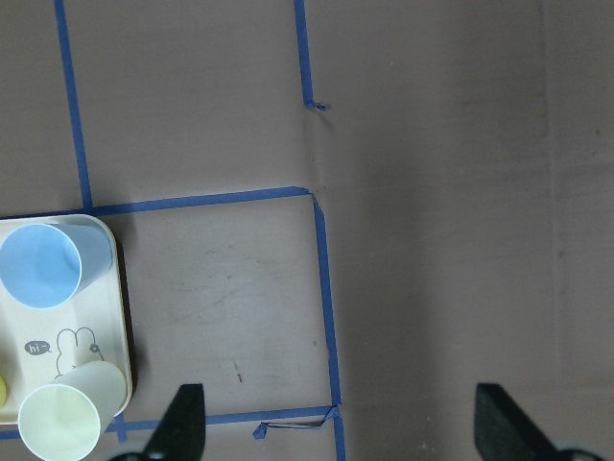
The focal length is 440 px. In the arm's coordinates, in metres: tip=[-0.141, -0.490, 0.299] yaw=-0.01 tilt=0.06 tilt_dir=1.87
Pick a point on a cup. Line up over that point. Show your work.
Cup: pixel (64, 415)
Going straight down, the gripper lands at: (328, 269)
Offset right in the picture ≈ -0.277 m
Offset up in the picture ≈ -0.144 m
Picture right, in the arm's axes = (cos(yaw), sin(yaw)) = (cos(-0.01), sin(-0.01)) = (1.000, -0.010)
Picture up, in the arm's axes = (-sin(yaw), cos(yaw)) = (0.010, 1.000)
Move = offset right × picture right + offset up × picture up = -0.277 × (1.000, -0.010) + (-0.144) × (0.010, 1.000) = (-0.278, -0.141) m
Goal = tip + move = (-0.141, -0.490) + (-0.278, -0.141) = (-0.419, -0.631) m
Distance to move = √((-0.278)² + (-0.141)²) = 0.312 m
Already lined up (within 0.02 m)? 0.312 ≥ 0.02, so no
